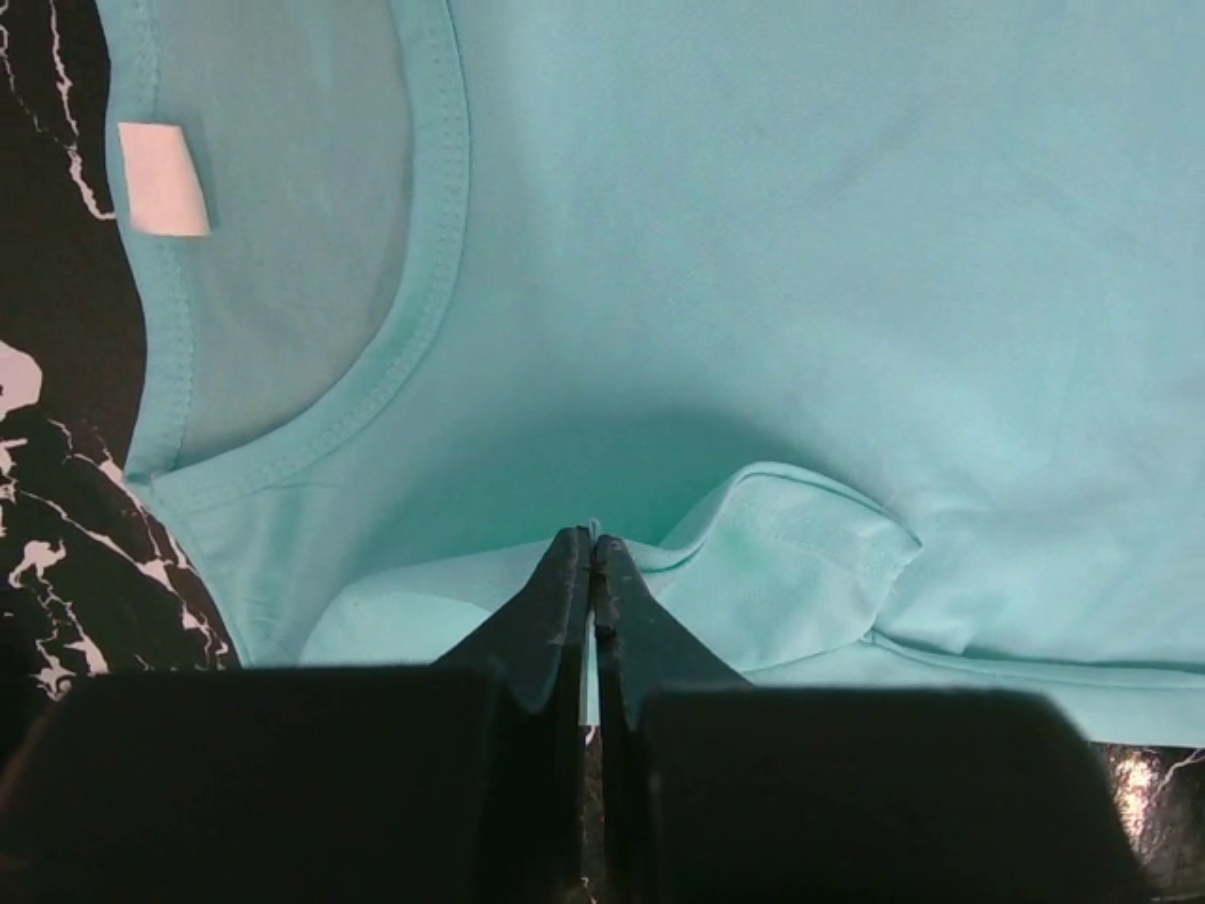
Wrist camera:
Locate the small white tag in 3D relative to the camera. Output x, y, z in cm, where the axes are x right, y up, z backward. (-10.8, 6.8, -17.6)
